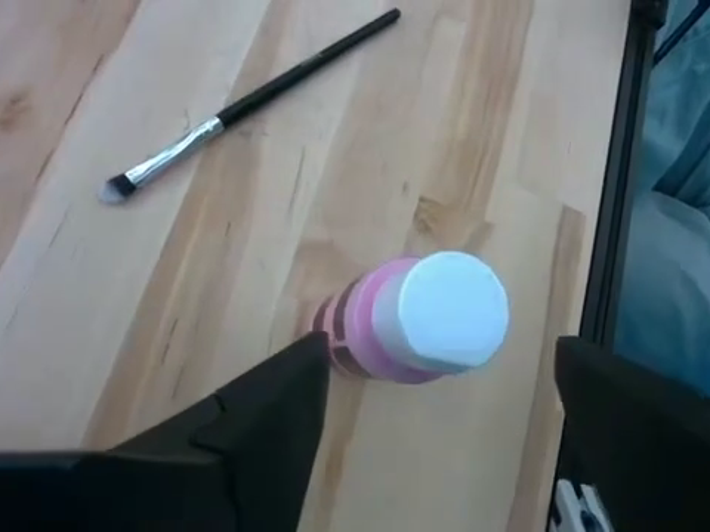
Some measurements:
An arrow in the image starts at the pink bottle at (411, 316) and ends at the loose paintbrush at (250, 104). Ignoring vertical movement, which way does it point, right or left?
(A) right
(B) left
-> (B) left
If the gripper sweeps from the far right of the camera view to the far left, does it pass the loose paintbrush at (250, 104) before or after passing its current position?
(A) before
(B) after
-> (B) after
